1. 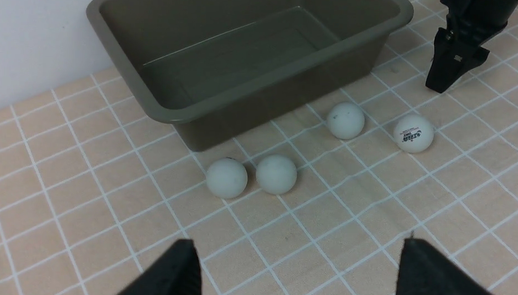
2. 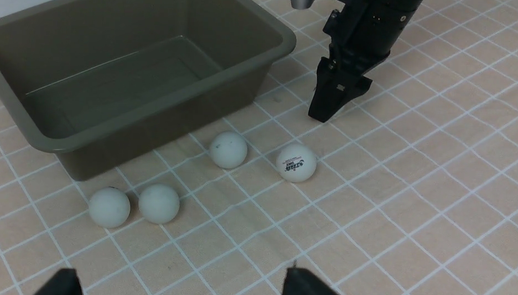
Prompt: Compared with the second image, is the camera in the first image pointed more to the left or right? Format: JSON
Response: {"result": "left"}

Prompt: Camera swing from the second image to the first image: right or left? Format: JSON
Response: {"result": "left"}

